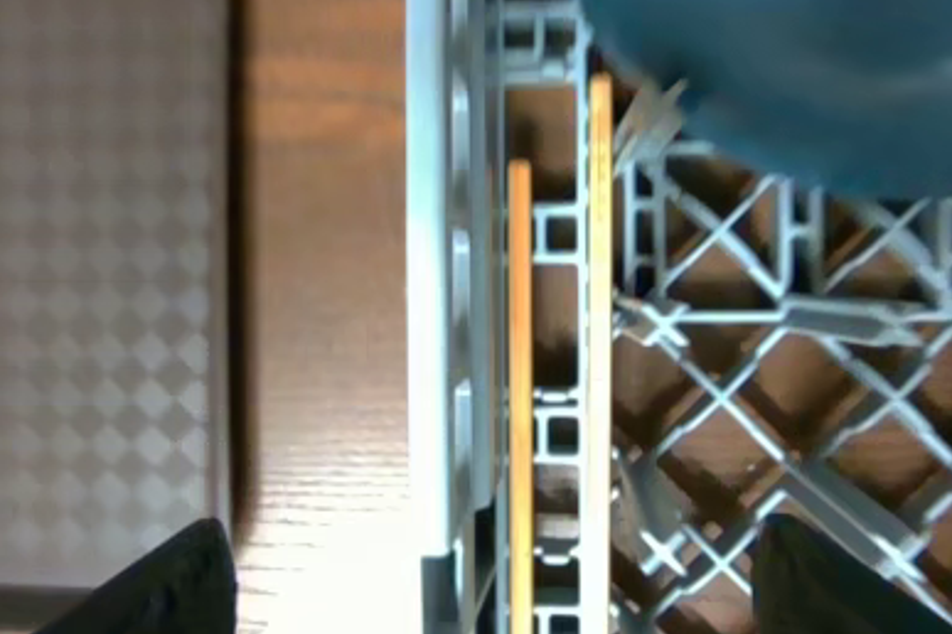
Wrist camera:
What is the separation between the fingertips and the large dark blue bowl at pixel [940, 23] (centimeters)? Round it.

15 cm

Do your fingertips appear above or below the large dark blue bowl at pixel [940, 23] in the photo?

below

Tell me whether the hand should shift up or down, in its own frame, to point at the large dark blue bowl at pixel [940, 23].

up

